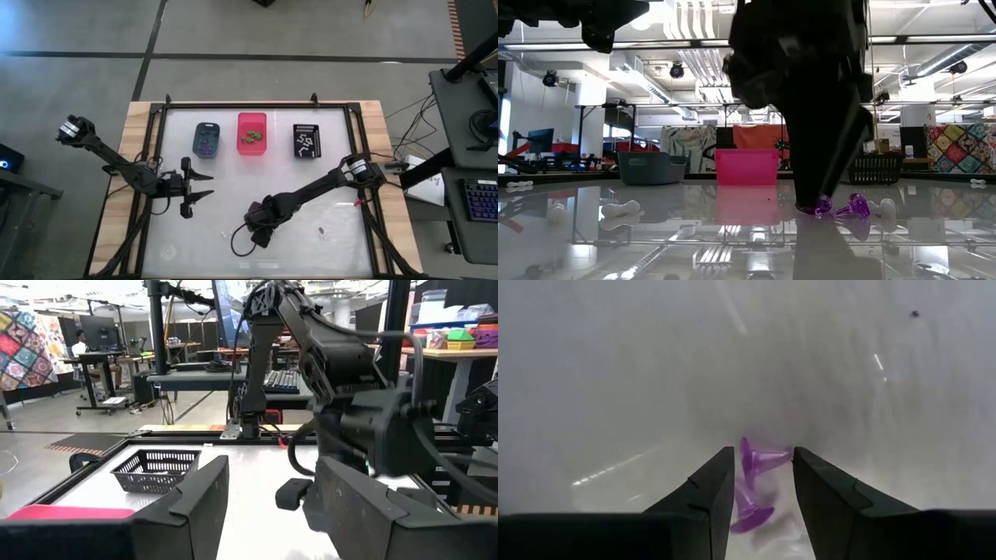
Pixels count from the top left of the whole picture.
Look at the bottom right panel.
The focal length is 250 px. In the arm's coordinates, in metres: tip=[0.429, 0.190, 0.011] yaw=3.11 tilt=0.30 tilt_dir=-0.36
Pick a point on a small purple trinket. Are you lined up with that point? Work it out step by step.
Small purple trinket: pixel (758, 461)
Where the gripper would land: (771, 458)
Offset right in the picture ≈ -0.006 m
Offset up in the picture ≈ -0.001 m
Picture right, in the arm's axes = (cos(yaw), sin(yaw)) = (cos(3.11), sin(3.11)) = (-1.000, 0.032)
Picture up, in the arm's axes = (-sin(yaw), cos(yaw)) = (-0.032, -1.000)
Move = offset right * picture right + offset up * picture up = -0.006 * (-1.000, 0.032) + (-0.001) * (-0.032, -1.000) = (0.006, 0.001) m
Target = tip + move = (0.429, 0.190) + (0.006, 0.001) = (0.435, 0.191) m
Length of the move = sqrt(0.006^2 + 0.001^2) = 0.006 m
Lined up (within 0.02 m)? 0.006 < 0.02, so yes
